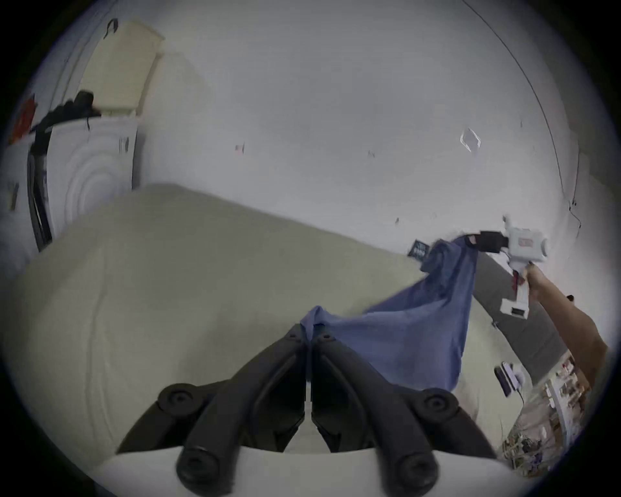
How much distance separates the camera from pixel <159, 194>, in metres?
0.631 m.

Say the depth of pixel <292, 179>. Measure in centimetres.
88.4 cm.

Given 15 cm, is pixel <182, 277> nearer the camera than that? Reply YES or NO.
NO.

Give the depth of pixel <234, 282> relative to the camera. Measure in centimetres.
41.0 cm.

